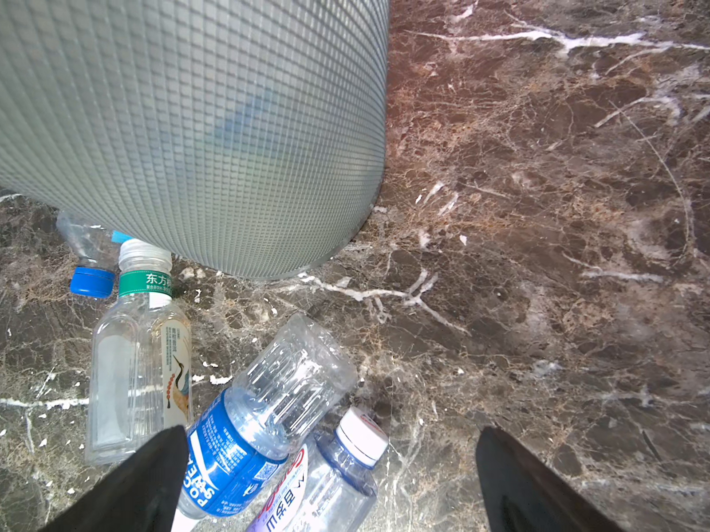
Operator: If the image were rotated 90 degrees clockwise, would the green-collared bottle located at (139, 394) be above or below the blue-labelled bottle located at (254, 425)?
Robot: above
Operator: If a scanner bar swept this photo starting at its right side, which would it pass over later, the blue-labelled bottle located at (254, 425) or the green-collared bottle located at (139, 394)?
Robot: the green-collared bottle
